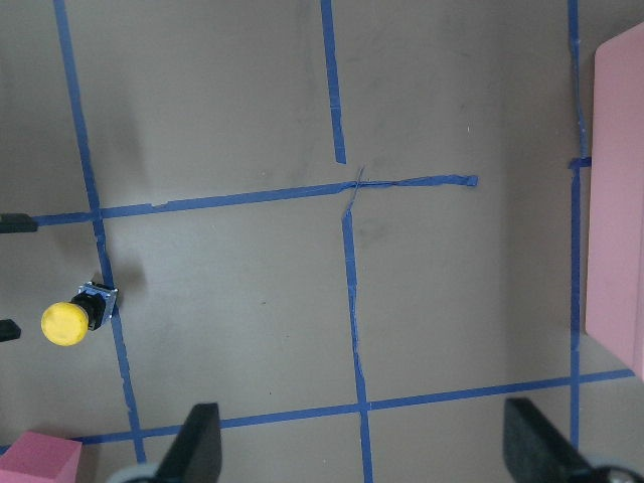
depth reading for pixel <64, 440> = 49.1 cm
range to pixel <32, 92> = 43.2 cm
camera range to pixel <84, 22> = 42.4 cm
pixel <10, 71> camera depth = 42.8 cm
